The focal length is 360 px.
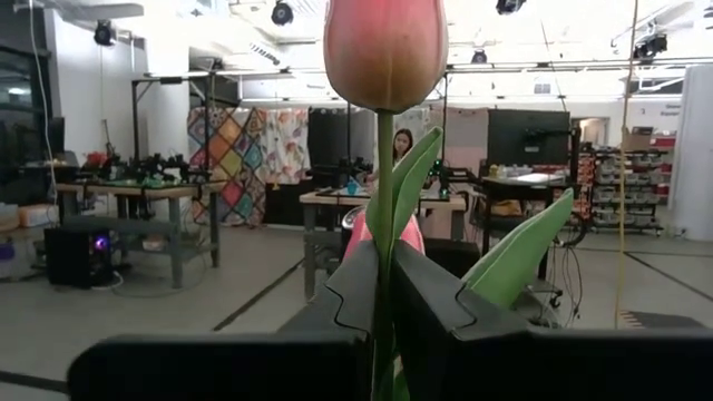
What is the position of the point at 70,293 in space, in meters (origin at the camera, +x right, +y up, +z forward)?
(-2.222, -0.750, 2.799)

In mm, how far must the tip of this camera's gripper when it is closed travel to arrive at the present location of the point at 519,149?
2966

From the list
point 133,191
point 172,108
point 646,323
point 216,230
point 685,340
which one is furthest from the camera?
point 172,108

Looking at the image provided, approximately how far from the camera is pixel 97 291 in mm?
2856

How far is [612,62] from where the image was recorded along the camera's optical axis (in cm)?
491.6

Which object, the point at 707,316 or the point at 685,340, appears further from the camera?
the point at 707,316

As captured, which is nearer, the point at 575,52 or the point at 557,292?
the point at 557,292

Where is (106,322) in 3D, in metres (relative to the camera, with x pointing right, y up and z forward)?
(-1.638, -0.824, 2.362)

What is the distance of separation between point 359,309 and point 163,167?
3639 millimetres

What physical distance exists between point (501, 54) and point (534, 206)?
2.973 m

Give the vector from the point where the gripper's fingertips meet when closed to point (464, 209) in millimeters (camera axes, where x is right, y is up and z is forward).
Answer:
(786, -68, 2507)

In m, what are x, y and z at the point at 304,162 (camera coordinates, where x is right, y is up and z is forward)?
(-0.660, 0.479, 4.827)

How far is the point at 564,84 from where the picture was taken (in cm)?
511.1

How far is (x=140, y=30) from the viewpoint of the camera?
15.068 feet

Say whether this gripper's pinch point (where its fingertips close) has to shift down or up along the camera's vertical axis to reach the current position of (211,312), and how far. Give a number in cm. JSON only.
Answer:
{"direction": "down", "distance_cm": 79.4}

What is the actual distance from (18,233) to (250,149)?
265.3cm

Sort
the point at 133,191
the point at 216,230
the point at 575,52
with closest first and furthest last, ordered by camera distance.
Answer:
the point at 133,191
the point at 216,230
the point at 575,52

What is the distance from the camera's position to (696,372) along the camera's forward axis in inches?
1.36

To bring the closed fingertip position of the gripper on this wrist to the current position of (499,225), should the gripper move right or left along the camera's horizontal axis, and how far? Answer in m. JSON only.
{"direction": "right", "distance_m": 1.278}

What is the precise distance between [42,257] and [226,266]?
175.1 centimetres

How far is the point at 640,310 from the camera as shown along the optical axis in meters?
2.727

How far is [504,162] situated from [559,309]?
3.876ft

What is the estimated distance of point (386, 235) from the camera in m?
0.102

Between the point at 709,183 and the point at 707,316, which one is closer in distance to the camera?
the point at 707,316

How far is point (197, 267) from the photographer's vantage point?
344.8cm

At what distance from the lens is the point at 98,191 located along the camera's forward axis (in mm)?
2956

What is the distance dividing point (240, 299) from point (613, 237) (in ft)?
15.554
